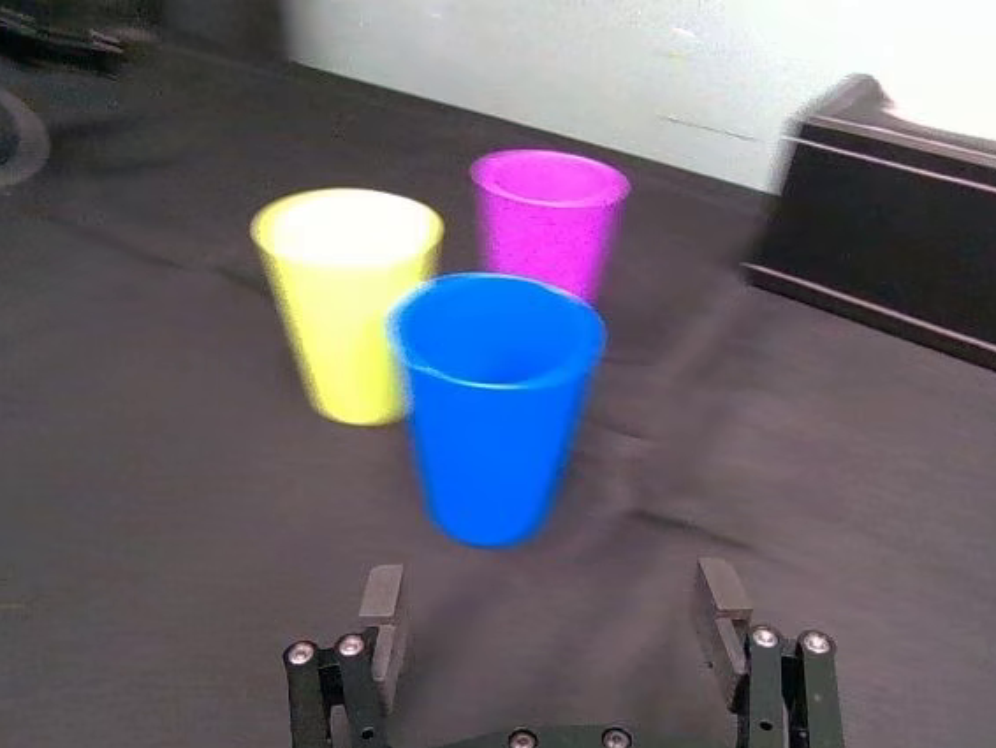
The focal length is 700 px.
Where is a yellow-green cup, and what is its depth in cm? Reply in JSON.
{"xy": [356, 277], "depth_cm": 24.0}
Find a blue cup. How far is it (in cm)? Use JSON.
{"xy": [497, 351], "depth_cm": 25.7}
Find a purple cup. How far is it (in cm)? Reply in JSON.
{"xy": [548, 206], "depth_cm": 27.9}
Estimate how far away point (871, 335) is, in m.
0.376
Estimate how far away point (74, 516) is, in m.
0.253
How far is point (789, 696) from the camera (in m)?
0.150
